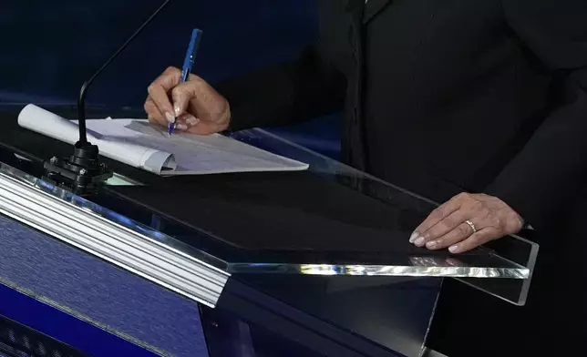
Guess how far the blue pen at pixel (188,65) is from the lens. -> Roughly 172.7 cm from the viewpoint.
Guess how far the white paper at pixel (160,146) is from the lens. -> Roughly 160.0 cm from the viewpoint.
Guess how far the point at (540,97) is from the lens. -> Roughly 169.9 cm from the viewpoint.
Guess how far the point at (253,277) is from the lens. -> Roughly 126.0 cm from the viewpoint.
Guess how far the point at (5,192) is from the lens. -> Roughly 133.5 cm from the viewpoint.
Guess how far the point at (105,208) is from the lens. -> Roughly 130.9 cm from the viewpoint.
